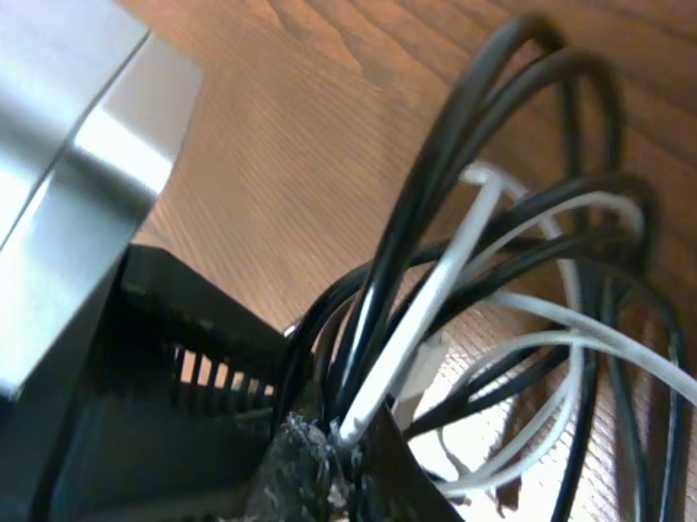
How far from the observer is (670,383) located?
139mm

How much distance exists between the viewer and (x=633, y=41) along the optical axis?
0.16 metres

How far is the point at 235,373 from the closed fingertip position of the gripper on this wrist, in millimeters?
37

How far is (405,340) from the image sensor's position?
0.09m

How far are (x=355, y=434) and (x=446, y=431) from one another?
0.13m

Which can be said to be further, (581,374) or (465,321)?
(465,321)

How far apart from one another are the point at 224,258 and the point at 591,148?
0.23 m

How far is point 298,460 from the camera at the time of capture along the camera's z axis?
6.5 centimetres

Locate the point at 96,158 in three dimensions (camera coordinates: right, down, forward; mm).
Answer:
(-26, -11, 47)

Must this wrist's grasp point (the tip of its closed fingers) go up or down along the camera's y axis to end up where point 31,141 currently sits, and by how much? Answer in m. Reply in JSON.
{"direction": "up", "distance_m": 0.046}

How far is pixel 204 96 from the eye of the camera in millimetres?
352

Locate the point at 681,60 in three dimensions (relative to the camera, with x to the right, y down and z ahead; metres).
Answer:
(0.105, -0.063, 0.152)

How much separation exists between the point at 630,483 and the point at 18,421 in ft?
0.55

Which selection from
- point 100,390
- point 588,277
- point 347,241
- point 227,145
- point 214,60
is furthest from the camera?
point 214,60

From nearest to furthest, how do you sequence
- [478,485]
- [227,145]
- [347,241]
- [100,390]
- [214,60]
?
[100,390] < [478,485] < [347,241] < [227,145] < [214,60]

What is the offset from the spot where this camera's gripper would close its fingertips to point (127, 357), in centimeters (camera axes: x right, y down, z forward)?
(-4.9, -1.1, 1.6)

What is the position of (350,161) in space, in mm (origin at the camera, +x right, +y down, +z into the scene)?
(1, -51, 243)

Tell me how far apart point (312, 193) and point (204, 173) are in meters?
0.12

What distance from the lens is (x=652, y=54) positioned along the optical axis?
157 millimetres

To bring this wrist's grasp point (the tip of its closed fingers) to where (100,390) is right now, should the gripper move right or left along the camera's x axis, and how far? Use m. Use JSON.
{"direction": "left", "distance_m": 0.048}

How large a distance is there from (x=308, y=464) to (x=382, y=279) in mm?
34

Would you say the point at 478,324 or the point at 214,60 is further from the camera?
the point at 214,60

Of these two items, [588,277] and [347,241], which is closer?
[588,277]

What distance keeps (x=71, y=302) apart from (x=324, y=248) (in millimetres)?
196

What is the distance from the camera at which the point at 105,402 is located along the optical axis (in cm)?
9.7

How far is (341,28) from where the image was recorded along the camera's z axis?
257mm

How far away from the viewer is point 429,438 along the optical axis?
198 mm
